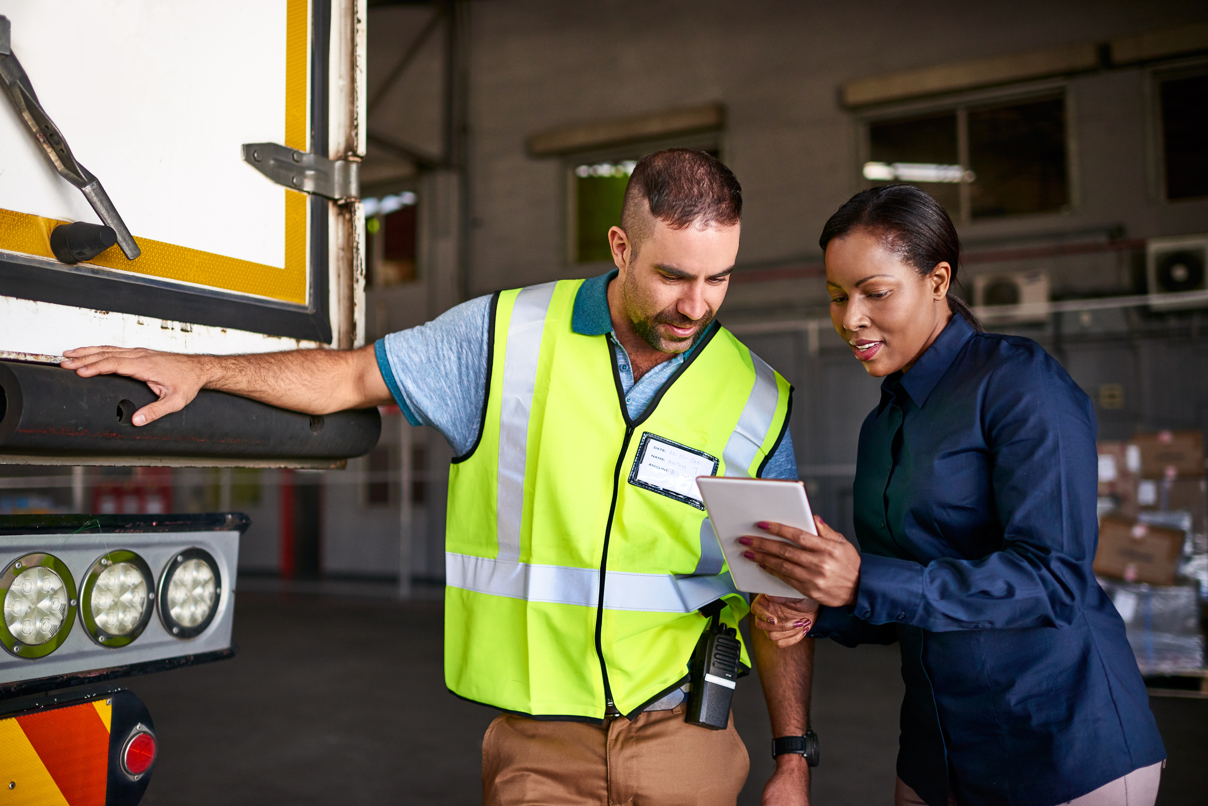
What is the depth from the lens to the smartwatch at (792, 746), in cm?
161.0
